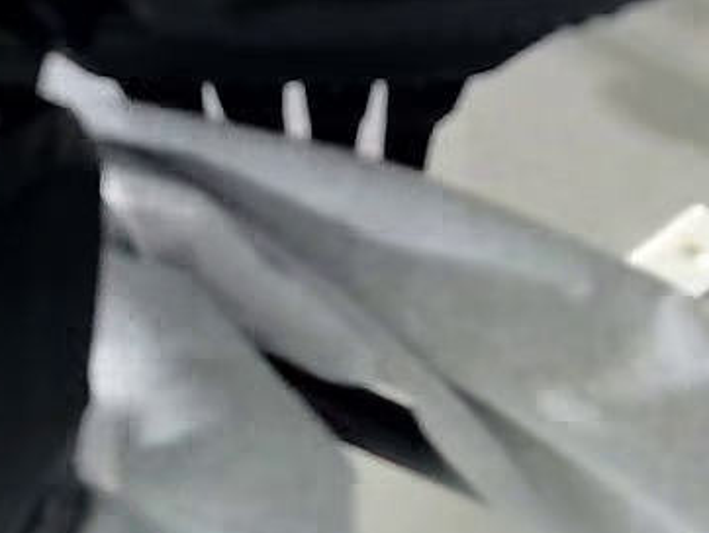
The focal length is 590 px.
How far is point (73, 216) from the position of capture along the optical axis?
0.212 ft

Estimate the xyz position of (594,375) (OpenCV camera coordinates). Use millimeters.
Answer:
(41, 18, 106)

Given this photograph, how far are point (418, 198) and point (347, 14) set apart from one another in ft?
0.142

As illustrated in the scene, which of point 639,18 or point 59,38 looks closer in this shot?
point 59,38

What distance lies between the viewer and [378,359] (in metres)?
0.106

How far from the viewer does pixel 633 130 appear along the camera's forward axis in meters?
0.503

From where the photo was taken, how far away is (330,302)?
0.343 ft

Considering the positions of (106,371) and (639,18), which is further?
(639,18)

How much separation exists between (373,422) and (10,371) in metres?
0.070

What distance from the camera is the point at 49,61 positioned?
64 mm

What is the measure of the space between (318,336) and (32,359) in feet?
0.162

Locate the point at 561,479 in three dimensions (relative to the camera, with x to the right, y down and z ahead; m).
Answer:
(0.037, 0.038, 0.113)

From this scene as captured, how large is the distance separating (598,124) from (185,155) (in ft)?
1.564

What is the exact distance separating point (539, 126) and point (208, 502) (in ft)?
1.559

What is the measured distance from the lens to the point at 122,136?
0.098 m

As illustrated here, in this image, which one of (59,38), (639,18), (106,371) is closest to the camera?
(59,38)

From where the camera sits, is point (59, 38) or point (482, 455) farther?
point (482, 455)

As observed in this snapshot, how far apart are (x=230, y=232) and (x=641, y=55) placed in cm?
46.5

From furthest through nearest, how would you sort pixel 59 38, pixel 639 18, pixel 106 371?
pixel 639 18 > pixel 106 371 > pixel 59 38

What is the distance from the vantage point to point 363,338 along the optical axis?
106 millimetres

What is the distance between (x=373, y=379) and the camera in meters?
0.107

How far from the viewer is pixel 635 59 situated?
1.530ft

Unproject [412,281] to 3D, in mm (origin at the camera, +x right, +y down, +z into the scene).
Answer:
(10, 2, 104)
